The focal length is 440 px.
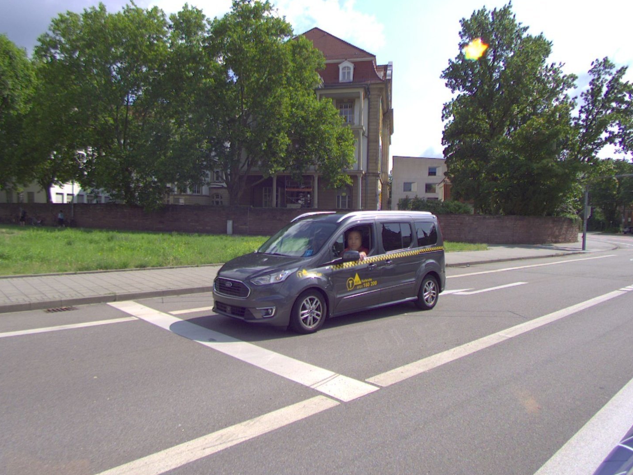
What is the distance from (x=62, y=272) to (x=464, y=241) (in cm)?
2577

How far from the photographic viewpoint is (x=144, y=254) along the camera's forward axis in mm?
13796

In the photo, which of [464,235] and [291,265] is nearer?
[291,265]

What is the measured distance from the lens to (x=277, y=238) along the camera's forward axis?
774 cm

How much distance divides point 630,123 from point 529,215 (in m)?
9.76

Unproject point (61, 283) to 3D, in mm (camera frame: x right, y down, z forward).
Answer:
(-5571, 963, 9141)

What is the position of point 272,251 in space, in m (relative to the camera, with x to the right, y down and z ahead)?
(-0.72, 0.22, 7.00)

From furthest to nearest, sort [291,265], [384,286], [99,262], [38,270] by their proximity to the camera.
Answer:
[99,262] → [38,270] → [384,286] → [291,265]

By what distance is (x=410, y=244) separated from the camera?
320 inches

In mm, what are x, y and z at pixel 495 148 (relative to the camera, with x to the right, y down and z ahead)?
(16800, -8059, 42618)

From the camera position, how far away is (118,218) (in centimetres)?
3911

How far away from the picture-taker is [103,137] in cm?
3800

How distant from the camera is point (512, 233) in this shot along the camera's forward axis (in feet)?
122

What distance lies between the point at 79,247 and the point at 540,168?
33.8 meters

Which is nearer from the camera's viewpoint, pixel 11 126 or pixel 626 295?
pixel 626 295

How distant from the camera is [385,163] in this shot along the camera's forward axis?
189 feet

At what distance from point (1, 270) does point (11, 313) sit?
12.7ft

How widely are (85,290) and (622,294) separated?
39.0 ft

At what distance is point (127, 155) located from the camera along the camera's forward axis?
1551 inches

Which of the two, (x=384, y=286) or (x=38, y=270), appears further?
(x=38, y=270)

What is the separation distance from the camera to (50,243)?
49.9 ft

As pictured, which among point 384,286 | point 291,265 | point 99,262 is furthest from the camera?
point 99,262

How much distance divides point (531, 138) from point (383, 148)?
71.4ft
